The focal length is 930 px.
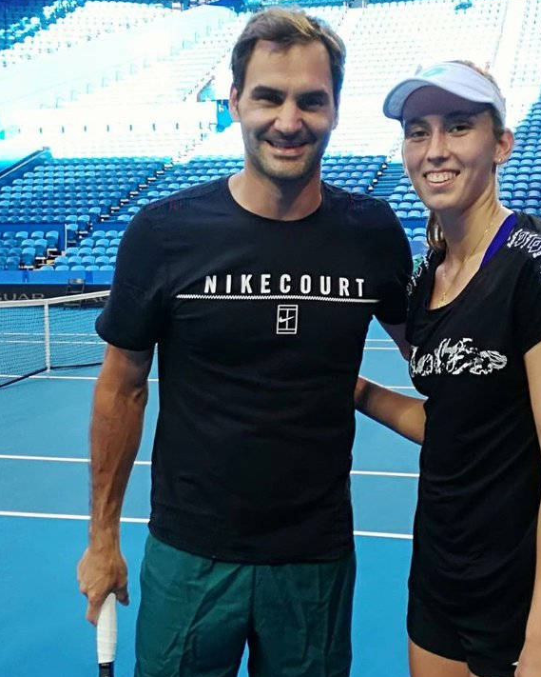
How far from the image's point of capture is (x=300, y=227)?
209cm

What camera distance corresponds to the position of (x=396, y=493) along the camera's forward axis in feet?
20.1

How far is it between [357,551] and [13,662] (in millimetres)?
1937

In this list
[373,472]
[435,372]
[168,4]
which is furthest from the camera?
[168,4]

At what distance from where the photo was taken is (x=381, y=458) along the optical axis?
7098 millimetres

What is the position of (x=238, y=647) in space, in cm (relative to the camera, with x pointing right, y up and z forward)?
(-7, -71, 209)

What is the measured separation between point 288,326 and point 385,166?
810 inches

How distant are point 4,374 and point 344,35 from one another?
69.9ft

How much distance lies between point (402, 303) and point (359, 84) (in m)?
25.2

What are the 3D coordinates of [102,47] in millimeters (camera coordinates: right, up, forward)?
(-5195, 9006, 30087)

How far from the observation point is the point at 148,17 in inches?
1250

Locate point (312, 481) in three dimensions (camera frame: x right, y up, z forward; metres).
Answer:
(0.09, -0.32, 2.09)

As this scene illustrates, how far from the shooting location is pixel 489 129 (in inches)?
72.2

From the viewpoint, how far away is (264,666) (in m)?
2.12

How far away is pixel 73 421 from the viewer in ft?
27.6

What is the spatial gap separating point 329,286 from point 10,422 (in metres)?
6.98

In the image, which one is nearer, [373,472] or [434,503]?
[434,503]

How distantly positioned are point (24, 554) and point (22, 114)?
81.3 feet

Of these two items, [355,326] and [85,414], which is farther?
[85,414]

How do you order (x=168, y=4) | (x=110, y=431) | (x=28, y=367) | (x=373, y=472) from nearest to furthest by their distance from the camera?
(x=110, y=431)
(x=373, y=472)
(x=28, y=367)
(x=168, y=4)

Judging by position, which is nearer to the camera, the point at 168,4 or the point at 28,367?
the point at 28,367

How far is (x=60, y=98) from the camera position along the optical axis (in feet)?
94.2

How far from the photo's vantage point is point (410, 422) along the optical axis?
2214mm
